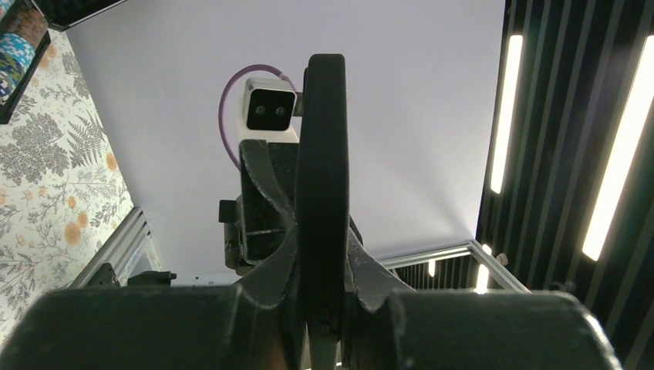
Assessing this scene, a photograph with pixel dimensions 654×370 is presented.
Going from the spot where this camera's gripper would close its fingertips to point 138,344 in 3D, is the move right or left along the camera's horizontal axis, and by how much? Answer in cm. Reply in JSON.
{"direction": "left", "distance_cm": 1.6}

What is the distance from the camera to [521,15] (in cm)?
223.6

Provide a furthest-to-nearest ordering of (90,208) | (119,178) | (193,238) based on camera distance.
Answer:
(193,238), (119,178), (90,208)

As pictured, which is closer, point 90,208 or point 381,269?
point 381,269

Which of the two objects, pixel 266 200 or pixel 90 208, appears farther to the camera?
pixel 90 208

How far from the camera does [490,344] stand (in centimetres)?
3.1

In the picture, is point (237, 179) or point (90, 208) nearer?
point (90, 208)

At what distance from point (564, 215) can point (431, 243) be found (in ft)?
5.229

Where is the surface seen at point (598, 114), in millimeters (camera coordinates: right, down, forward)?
(1480, -406, 1795)

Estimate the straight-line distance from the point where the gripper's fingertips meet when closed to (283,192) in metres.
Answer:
0.111

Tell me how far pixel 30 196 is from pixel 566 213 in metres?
2.525

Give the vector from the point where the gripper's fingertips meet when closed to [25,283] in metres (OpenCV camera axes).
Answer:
(-0.416, 0.112, 0.305)

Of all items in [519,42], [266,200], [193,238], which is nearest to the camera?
[266,200]

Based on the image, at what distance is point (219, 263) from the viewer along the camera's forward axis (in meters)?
0.940

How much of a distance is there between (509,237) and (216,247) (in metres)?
2.616

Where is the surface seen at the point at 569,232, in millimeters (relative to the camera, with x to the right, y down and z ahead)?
(1558, 283, 2121)

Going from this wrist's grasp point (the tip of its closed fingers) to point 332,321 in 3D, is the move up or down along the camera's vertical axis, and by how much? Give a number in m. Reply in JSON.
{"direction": "down", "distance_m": 0.019}

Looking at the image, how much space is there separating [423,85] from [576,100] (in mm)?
1657

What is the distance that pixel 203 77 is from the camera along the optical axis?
2.410ft

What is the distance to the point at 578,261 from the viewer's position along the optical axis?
2086 millimetres

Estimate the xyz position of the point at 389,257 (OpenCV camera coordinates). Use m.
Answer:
(0.188, 0.210, 1.019)

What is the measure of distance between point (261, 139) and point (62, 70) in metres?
0.551

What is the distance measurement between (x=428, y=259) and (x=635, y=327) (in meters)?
1.685

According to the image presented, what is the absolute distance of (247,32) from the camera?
711mm

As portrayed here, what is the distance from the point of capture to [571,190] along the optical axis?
6.627 feet

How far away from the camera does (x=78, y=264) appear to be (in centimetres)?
56.7

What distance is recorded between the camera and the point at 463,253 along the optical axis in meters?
1.044
